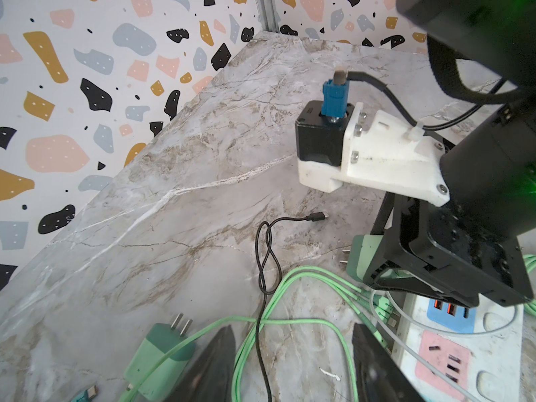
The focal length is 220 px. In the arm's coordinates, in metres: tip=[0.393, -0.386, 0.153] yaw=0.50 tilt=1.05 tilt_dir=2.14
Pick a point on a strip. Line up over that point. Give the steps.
Strip: pixel (464, 354)
Spot straight below the gripper: (314, 351)
Gap right in the picture ≈ 0.115 m
Gap up in the picture ≈ -0.004 m
Picture right, in the arm's axes = (cos(yaw), sin(yaw)) = (cos(0.50), sin(0.50)) = (0.878, 0.479)
Picture up, in the arm's axes = (-sin(yaw), cos(yaw)) = (-0.479, 0.878)
Move = gap right × picture right + gap up × picture up = 0.115 × (0.878, 0.479) + (-0.004) × (-0.479, 0.878) = (0.103, 0.052) m
New position = tip + move = (0.393, -0.386) + (0.103, 0.052) = (0.496, -0.334) m
Length of the move = √(0.103² + 0.052²) = 0.115 m
Lined up before the move (within 0.02 m)? 0.115 ≥ 0.02, so no
